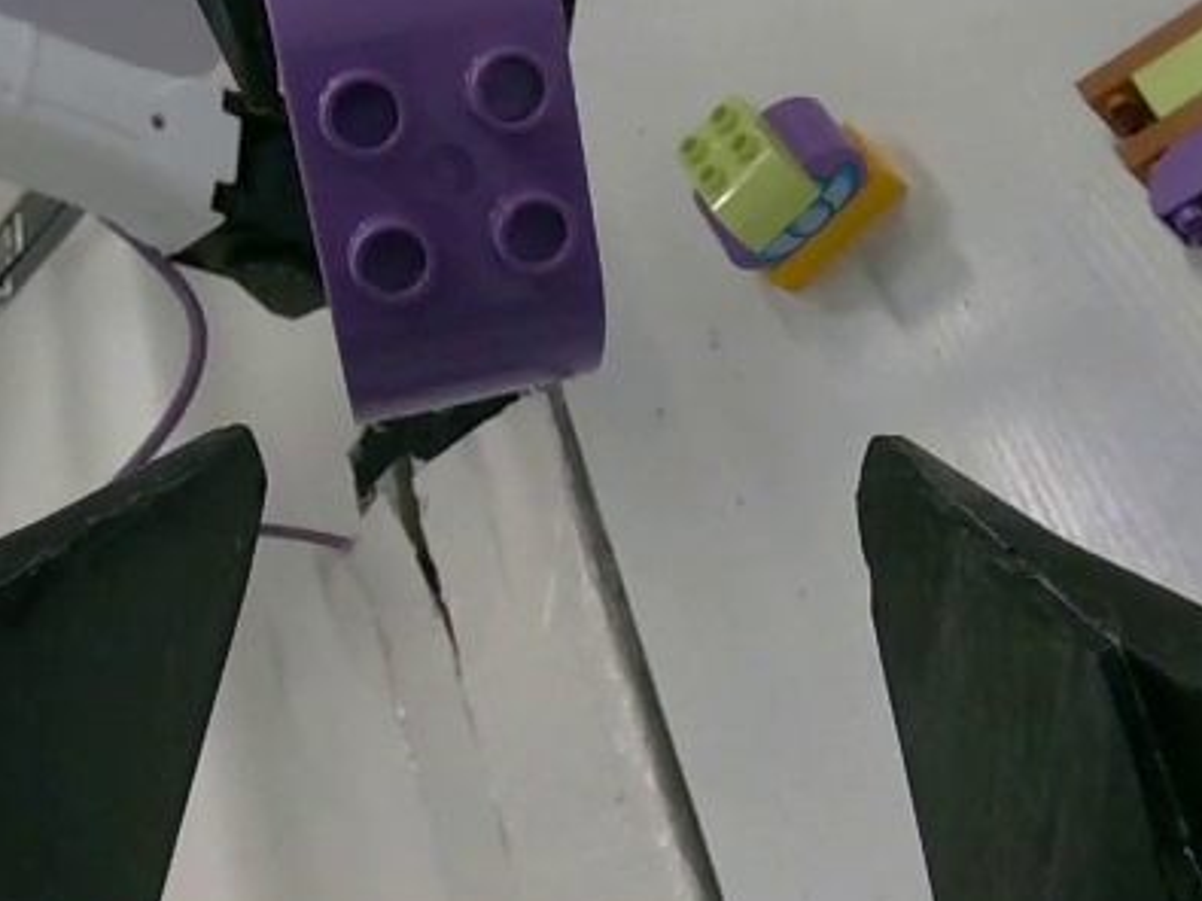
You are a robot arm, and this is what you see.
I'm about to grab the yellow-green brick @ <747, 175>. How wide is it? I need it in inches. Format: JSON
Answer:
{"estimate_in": 1.3}
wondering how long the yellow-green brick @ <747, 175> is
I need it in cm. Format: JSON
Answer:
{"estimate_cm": 4.8}
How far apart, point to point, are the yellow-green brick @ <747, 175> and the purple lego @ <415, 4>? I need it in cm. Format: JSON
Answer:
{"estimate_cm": 29.7}
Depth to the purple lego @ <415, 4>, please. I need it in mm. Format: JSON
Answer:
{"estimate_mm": 130}
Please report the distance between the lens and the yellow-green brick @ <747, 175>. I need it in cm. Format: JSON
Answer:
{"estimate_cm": 41.8}
